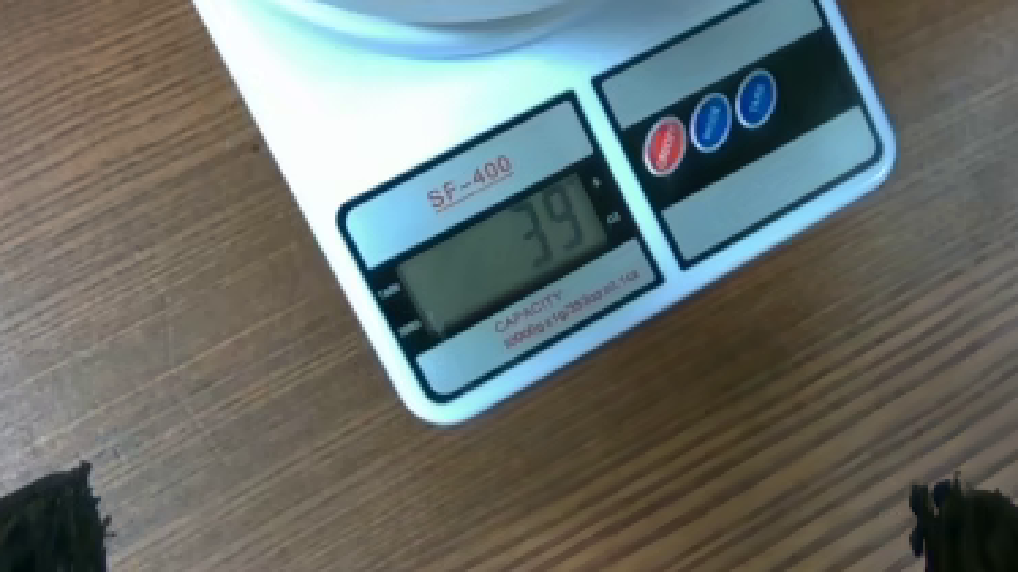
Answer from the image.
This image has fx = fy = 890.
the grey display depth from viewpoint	225 mm
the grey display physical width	21 mm
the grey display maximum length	51 mm
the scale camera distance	225 mm
